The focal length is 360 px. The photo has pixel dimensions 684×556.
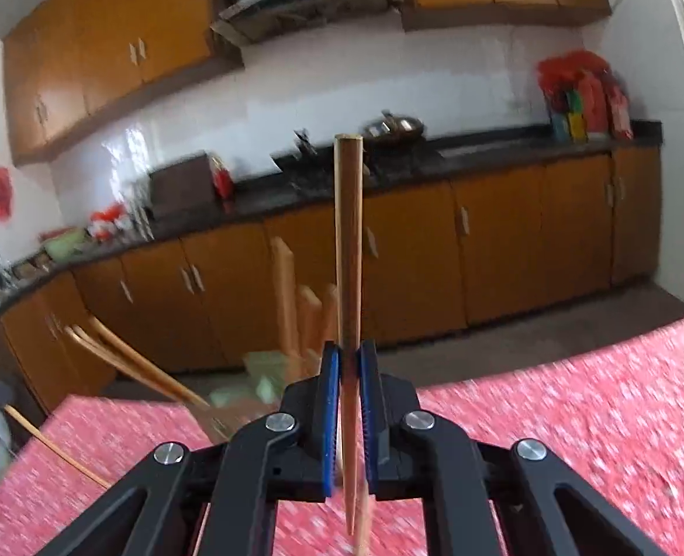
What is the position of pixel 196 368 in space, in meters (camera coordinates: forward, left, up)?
(1.755, 0.766, -0.479)

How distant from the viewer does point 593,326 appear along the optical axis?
138.1cm

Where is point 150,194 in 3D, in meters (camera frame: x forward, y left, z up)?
(1.936, 1.167, 0.491)

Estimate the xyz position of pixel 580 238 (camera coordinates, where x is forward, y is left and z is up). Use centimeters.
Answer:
(140.6, -110.3, 17.0)

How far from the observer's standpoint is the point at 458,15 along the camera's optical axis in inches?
54.28

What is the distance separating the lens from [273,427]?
0.256ft

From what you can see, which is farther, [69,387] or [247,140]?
[247,140]

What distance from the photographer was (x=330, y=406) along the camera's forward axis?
3.50 inches

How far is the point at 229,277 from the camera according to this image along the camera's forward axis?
154.3cm

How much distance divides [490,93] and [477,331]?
1.301 metres

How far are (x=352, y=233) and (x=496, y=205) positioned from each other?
4.767ft

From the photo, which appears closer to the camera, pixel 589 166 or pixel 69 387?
pixel 589 166

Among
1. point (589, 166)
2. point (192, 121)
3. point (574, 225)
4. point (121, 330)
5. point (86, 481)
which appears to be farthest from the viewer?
point (192, 121)

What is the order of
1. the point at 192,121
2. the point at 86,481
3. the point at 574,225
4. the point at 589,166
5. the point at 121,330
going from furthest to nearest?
the point at 192,121 → the point at 121,330 → the point at 574,225 → the point at 589,166 → the point at 86,481

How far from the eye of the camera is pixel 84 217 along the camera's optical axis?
6.866 feet

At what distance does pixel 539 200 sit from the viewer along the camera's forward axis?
1354mm

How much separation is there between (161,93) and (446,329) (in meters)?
1.965

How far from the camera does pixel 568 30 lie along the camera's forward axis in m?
1.496

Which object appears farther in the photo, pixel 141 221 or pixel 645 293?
pixel 141 221

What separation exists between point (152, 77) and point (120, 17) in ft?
1.553

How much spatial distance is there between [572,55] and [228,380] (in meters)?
2.585

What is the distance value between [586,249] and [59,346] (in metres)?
2.637

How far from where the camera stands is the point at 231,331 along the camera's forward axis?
65.01 inches
